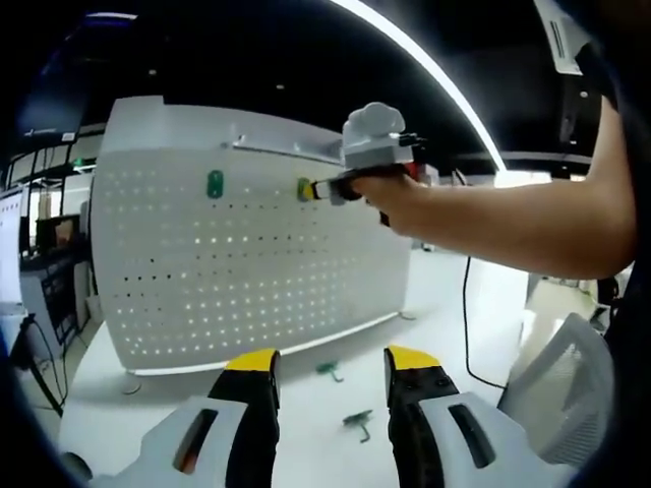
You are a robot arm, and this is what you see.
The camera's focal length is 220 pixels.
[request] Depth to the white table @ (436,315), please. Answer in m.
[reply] Roughly 0.570 m.
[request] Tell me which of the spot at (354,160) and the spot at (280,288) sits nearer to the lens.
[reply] The spot at (354,160).
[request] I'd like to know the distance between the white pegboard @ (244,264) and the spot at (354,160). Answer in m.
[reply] Roughly 0.230 m.
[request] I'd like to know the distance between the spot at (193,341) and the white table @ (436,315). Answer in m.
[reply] Roughly 0.620 m.
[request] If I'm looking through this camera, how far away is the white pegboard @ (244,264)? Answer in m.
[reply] Roughly 0.330 m.
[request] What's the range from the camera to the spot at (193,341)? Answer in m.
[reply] Roughly 0.286 m.
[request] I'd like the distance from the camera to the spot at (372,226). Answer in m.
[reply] Roughly 0.485 m.
